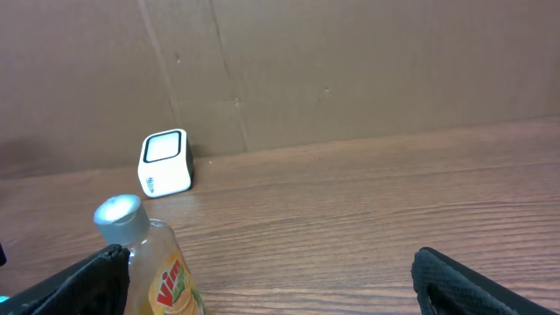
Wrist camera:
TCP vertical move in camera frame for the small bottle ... Down
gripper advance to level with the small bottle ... 8cm
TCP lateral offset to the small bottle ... 9cm to the left
